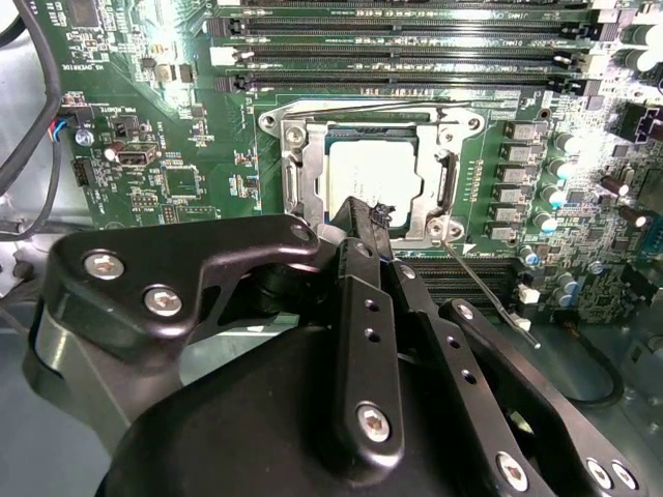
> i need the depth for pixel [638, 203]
Depth: 206mm.
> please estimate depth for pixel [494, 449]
Looks like 68mm.
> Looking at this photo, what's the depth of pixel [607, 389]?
Its depth is about 203mm.
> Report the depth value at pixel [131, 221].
Roughly 213mm from the viewpoint.
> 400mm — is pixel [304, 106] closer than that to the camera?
Yes.
